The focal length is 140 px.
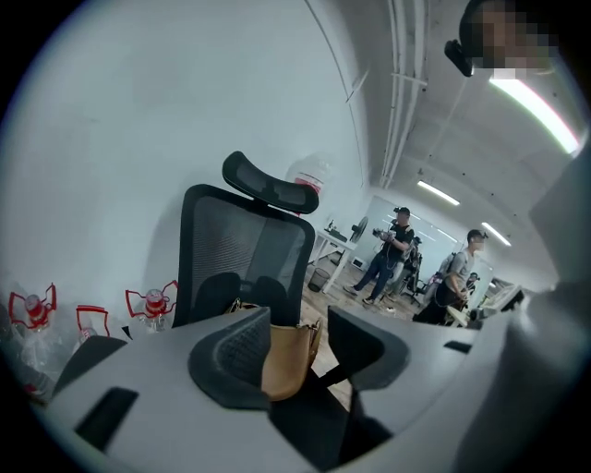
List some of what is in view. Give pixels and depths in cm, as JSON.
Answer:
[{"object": "bag", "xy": [288, 360], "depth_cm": 32.0}]

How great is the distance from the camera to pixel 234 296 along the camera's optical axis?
407 mm

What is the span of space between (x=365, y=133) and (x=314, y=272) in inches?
90.66

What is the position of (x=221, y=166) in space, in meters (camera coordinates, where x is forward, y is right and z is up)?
(0.559, -0.350, 0.330)

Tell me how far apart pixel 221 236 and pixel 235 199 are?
0.156 metres

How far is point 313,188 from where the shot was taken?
54.2 cm

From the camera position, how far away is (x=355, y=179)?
2.468 m

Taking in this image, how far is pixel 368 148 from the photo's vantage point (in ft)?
7.542

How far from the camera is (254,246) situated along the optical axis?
49.2cm

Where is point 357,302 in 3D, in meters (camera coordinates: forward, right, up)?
(2.083, 1.007, -1.070)

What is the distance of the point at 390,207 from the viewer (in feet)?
12.807

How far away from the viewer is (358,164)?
7.369 feet

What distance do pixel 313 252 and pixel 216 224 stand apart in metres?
2.126

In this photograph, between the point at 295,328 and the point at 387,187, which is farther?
the point at 387,187

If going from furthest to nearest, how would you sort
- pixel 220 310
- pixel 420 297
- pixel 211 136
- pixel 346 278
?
pixel 420 297 > pixel 346 278 > pixel 211 136 > pixel 220 310

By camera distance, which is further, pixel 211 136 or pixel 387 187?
pixel 387 187

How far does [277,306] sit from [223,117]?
793 mm

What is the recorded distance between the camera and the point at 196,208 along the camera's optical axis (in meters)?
0.399
